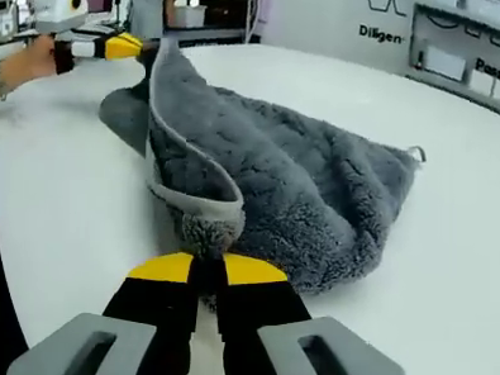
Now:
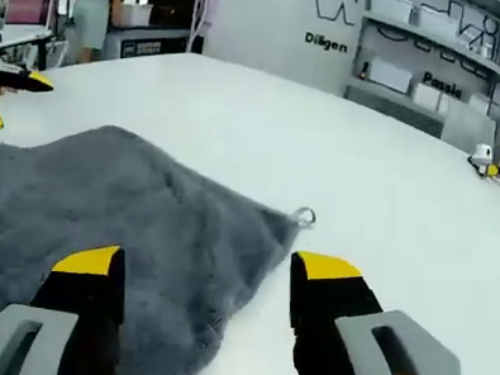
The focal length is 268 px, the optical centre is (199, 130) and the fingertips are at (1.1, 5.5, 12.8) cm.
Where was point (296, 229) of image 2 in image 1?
[414, 163]
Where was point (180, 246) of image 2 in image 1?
[316, 162]
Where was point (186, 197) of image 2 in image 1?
[308, 129]
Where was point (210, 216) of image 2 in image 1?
[337, 135]
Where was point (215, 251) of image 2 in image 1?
[355, 161]
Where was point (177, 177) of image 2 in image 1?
[291, 114]
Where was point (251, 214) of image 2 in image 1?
[372, 142]
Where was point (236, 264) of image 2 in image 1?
[375, 175]
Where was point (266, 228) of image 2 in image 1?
[390, 153]
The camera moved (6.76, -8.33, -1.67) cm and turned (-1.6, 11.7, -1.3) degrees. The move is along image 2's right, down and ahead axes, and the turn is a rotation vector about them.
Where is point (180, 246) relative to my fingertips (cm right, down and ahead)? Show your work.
In image 1: (316, 162)
Lens distortion: small
Without the rotation = (316, 162) rotated by (1.6, -11.7, 1.3) degrees = (255, 155)
Parallax in y = 155 − 246 = -91 px
Pixels from centre = 155 − 130 = 25 px
Depth = (focal length × move down − pixels from centre × move ahead) ÷ parallax = (268 × (-8.33) − 25 × (-1.67)) ÷ (-91) = (-2232.44 − (-41.75)) ÷ (-91) = -2190.69 ÷ (-91) = 24.1 cm
Right of the camera ≈ -1.9 cm
Down from the camera ≈ 11.1 cm
Offset = (right, down, depth) − fingertips = (-1.9, 11.1, 24.1) − (1.1, 5.5, 12.8) = (-3.0, 5.6, 11.3) cm
Between the fingers? no
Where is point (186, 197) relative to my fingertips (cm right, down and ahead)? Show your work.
In image 1: (308, 129)
Lens distortion: small
Without the rotation = (308, 129) rotated by (1.6, -11.7, 1.3) degrees = (248, 123)
Parallax in y = 123 − 197 = -74 px
Pixels from centre = 123 − 130 = -7 px
Depth = (focal length × move down − pixels from centre × move ahead) ÷ parallax = (268 × (-8.33) − (-7) × (-1.67)) ÷ (-74) = (-2232.44 − 11.69) ÷ (-74) = -2244.13 ÷ (-74) = 30.3 cm
Right of the camera = (x − centre x) × depth ÷ focal length = (186 − 199) × 30.3 ÷ 268 = -1.5 cm
Down from the camera = (y − centre y) × depth ÷ focal length = (197 − 130) × 30.3 ÷ 268 = 7.6 cm
Offset = (right, down, depth) − fingertips = (-1.5, 7.6, 30.3) − (1.1, 5.5, 12.8) = (-2.6, 2.1, 17.5) cm
Between the fingers? no
